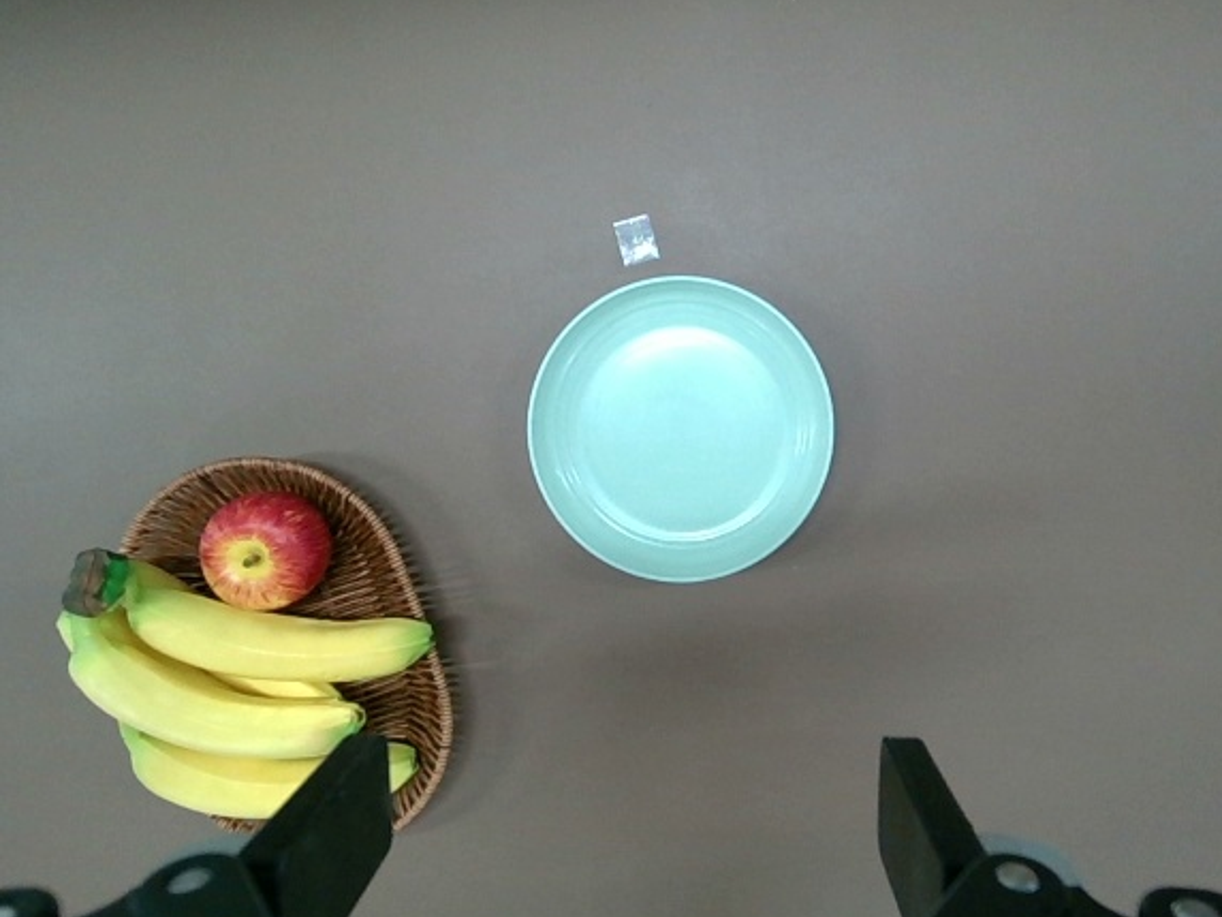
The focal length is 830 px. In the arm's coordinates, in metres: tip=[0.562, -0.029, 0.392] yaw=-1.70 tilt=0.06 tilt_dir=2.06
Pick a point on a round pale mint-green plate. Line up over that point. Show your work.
Round pale mint-green plate: at (680, 428)
Where the gripper would land: (703, 463)
Gap right in the image ≈ -0.014 m
Gap up in the image ≈ 0.023 m
Image right, in the arm's axes = (cos(yaw), sin(yaw)) = (cos(-1.70), sin(-1.70)) = (-0.129, -0.992)
Image up, in the arm's axes = (-sin(yaw), cos(yaw)) = (0.992, -0.129)
Move = gap right * image right + gap up * image up = -0.014 * (-0.129, -0.992) + 0.023 * (0.992, -0.129) = (0.025, 0.011) m
Goal = tip + move = (0.562, -0.029) + (0.025, 0.011) = (0.587, -0.018) m
Length of the move = sqrt(0.025^2 + 0.011^2) = 0.027 m
Lined up already (within 0.02 m)? 0.027 >= 0.02, so no
